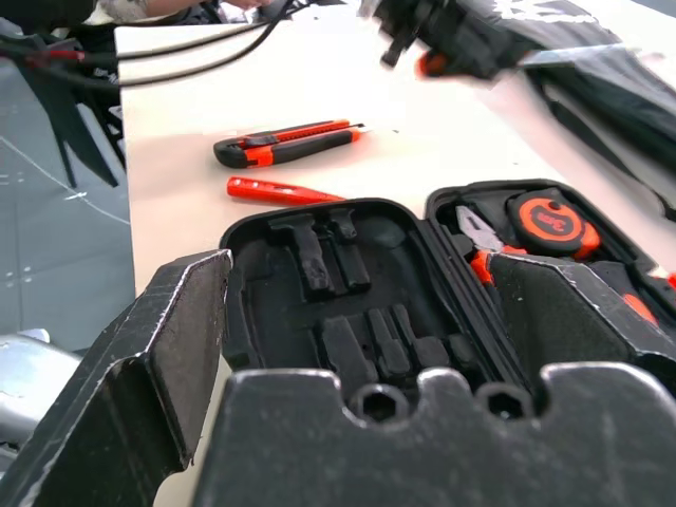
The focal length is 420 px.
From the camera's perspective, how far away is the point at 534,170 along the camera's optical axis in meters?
0.403

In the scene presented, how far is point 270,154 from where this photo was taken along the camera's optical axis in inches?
14.68

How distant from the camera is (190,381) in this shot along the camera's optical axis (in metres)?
0.070

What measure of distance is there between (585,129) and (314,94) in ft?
0.970

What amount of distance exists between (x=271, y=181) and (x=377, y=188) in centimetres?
9.3

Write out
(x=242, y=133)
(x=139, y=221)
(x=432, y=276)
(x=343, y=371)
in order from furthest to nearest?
1. (x=242, y=133)
2. (x=139, y=221)
3. (x=432, y=276)
4. (x=343, y=371)

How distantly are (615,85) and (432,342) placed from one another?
1.385 feet

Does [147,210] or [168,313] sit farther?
[147,210]

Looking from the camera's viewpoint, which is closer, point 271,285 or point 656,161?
point 271,285

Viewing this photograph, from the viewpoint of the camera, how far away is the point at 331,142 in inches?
15.73

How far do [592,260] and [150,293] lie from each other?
0.319 meters

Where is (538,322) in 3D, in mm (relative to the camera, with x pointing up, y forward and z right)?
(-13, 79, 39)

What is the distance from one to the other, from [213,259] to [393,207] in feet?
0.754

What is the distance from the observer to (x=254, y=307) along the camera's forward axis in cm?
26.4

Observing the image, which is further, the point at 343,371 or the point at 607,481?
the point at 343,371

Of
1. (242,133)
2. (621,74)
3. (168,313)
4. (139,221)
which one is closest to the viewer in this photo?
(168,313)

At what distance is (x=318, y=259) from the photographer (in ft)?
0.904

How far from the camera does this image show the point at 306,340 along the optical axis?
253 millimetres

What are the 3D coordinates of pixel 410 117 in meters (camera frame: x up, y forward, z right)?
(0.147, 0.454, 0.083)

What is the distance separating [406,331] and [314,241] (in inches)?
3.43

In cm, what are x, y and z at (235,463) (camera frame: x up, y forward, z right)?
(-2.0, 4.0, -1.0)

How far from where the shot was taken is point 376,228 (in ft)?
1.006

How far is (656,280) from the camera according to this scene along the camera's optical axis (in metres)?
0.282
